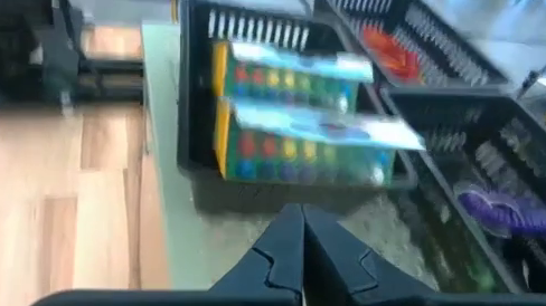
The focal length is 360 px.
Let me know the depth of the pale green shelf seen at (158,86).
25.2 cm.
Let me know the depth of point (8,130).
37.9 cm.
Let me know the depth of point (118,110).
43.9 cm.
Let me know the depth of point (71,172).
36.4 cm.
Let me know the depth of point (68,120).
40.9 cm.
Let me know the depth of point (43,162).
36.4 cm.
